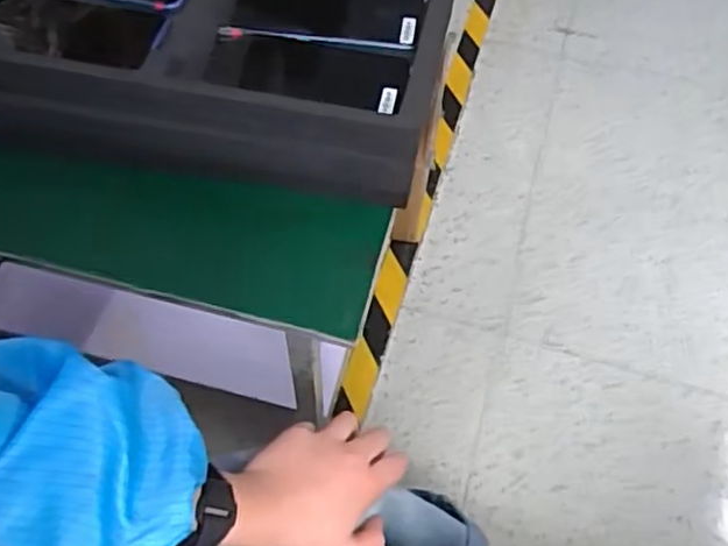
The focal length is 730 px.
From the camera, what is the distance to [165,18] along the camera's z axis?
607 millimetres

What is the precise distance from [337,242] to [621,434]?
24.61 inches

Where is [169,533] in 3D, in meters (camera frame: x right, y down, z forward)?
(-0.095, 0.126, 0.381)

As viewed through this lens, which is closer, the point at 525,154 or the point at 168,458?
the point at 168,458

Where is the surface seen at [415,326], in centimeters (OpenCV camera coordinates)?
(7.7, 7.7, 110.8)

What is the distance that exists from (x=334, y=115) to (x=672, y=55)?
1.061m

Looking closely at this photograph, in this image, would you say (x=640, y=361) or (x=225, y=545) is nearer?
(x=225, y=545)

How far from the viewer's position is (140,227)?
665 mm

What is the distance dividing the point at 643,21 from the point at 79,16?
1.152 m

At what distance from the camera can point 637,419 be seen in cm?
105.0

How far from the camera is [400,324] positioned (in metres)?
1.112

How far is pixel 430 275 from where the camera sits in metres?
1.143

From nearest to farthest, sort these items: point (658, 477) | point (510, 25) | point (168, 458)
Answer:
point (168, 458) < point (658, 477) < point (510, 25)

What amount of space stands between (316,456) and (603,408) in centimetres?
66.3

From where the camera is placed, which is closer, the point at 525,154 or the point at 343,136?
the point at 343,136

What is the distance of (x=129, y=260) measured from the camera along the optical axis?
0.687 meters

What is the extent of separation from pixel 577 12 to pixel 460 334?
737 millimetres

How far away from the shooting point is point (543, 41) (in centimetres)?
136.8

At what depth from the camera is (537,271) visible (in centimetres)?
114.5

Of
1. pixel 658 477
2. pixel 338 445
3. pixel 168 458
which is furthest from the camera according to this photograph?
pixel 658 477

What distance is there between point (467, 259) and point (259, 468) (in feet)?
2.317

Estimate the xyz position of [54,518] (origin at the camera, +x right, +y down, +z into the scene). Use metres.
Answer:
(-0.146, 0.114, 0.368)

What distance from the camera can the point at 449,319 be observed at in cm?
111.2
